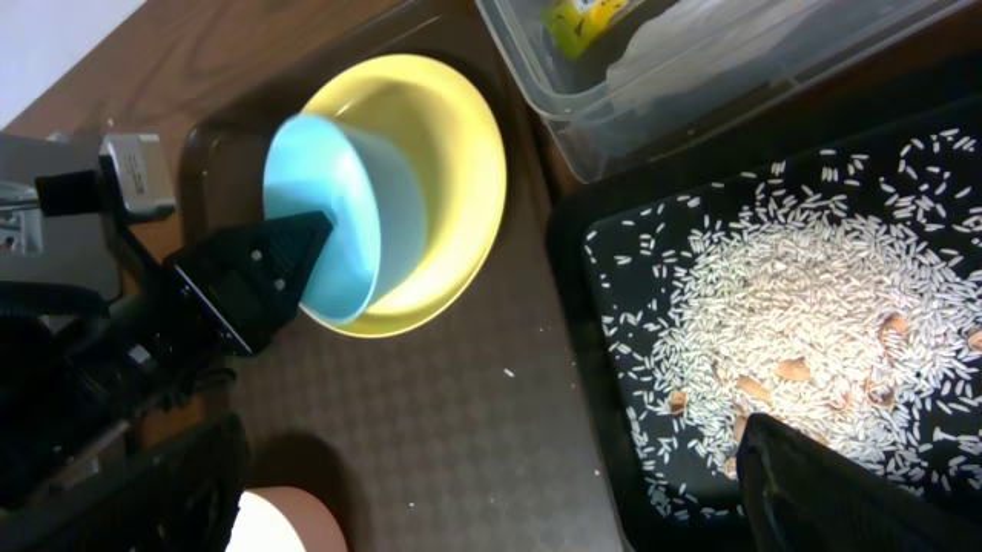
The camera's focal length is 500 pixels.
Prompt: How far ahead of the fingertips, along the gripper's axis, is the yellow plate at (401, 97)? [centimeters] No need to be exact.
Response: 28cm

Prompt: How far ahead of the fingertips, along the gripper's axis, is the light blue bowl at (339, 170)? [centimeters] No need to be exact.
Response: 23cm

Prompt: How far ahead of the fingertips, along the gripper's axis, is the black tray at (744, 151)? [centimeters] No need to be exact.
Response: 19cm

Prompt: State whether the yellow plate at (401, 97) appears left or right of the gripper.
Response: left

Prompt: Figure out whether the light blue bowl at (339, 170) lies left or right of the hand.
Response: left

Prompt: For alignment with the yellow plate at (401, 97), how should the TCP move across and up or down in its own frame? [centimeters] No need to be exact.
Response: left by 6cm, then up by 4cm

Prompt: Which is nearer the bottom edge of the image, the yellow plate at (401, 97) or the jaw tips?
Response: the jaw tips

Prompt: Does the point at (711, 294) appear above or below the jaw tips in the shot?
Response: above

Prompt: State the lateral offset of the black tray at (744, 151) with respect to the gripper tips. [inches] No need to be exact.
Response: right by 5in

